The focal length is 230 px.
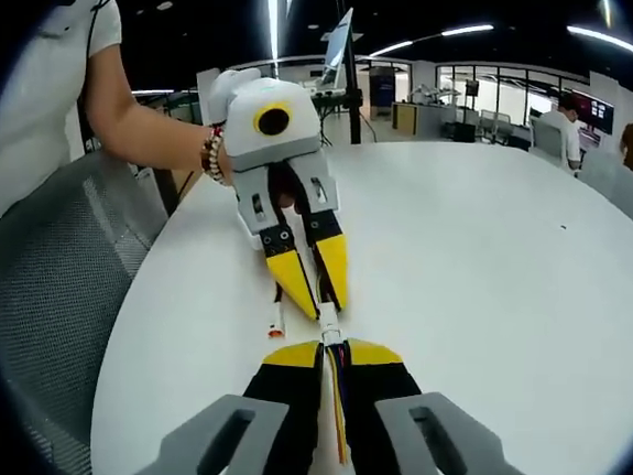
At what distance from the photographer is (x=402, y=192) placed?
12.63 inches

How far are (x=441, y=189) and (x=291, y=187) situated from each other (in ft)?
0.85

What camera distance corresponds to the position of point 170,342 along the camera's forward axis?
14.4cm

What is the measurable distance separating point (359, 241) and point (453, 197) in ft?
0.60

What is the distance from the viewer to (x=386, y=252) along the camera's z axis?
0.21m

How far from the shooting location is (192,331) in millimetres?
155

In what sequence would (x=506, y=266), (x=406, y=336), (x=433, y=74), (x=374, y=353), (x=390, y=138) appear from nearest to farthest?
(x=374, y=353)
(x=406, y=336)
(x=506, y=266)
(x=390, y=138)
(x=433, y=74)

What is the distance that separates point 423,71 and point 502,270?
23.213ft

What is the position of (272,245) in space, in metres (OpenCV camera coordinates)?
(-0.031, 0.005, 0.161)

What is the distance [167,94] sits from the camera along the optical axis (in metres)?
4.61

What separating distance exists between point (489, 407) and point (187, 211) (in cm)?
43.6

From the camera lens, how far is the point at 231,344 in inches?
5.70

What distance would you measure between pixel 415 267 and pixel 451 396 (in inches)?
4.65

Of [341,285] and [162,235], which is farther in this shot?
[162,235]

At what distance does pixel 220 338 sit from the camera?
0.489 feet

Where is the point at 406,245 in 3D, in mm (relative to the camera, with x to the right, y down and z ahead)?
(89, 8, 219)

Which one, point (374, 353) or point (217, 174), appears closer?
point (374, 353)

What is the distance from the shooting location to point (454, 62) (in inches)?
162.63

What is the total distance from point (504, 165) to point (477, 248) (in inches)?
17.78

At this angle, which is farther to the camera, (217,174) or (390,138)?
(390,138)

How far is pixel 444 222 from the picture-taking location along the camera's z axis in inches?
9.69

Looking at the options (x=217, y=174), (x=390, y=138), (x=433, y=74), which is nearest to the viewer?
(x=217, y=174)

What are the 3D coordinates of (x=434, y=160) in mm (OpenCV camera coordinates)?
(263, -175, 455)
